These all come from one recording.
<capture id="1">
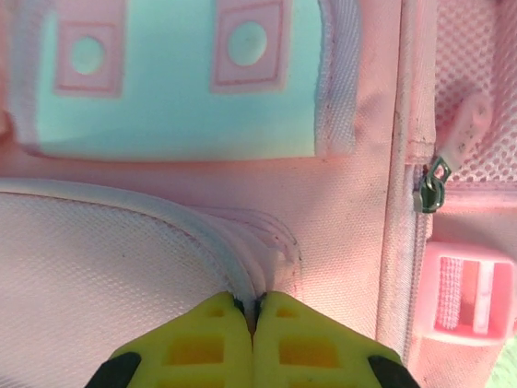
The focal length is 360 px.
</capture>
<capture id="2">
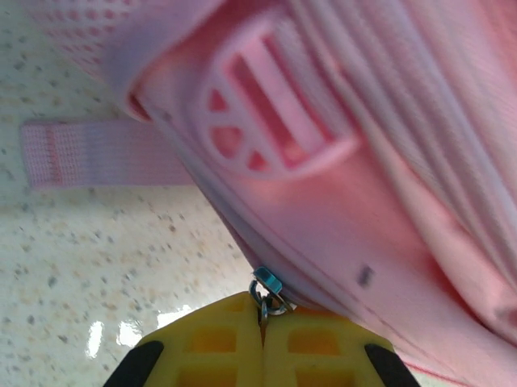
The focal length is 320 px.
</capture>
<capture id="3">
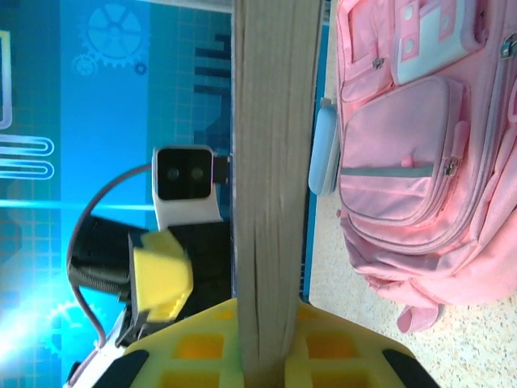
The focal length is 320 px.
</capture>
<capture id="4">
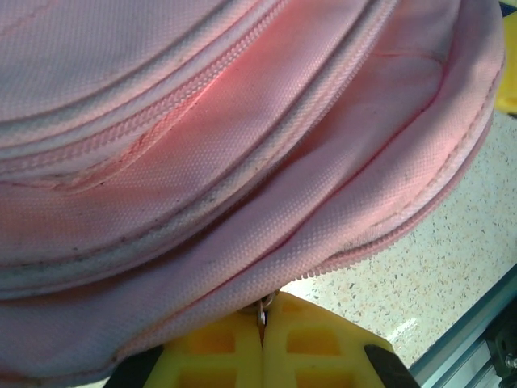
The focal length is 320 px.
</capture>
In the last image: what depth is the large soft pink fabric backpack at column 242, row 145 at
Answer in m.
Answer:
around 0.073 m
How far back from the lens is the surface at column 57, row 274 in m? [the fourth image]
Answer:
around 0.068 m
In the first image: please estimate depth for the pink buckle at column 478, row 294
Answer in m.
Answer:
around 0.122 m
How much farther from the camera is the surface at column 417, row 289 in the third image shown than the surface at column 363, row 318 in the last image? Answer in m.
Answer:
0.055 m
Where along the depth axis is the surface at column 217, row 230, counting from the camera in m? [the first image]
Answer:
around 0.089 m
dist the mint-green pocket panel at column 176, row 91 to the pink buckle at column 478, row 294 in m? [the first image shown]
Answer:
around 0.119 m
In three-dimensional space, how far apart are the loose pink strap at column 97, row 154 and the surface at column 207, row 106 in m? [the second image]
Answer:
around 0.084 m
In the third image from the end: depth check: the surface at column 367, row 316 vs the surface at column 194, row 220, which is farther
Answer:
the surface at column 194, row 220
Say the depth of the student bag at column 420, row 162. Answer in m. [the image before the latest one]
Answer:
around 0.294 m
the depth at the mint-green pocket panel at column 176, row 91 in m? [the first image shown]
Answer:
around 0.109 m
